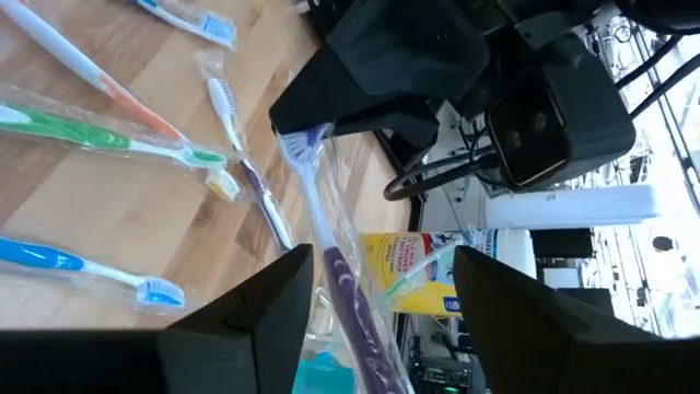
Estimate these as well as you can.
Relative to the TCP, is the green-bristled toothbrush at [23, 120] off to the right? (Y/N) N
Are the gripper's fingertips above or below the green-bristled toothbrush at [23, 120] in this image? below
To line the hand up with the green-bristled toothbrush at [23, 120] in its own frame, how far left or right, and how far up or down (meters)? left 0.172 and up 0.030
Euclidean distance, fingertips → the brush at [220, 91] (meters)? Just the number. 0.236
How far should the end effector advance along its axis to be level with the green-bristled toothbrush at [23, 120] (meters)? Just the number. 0.080
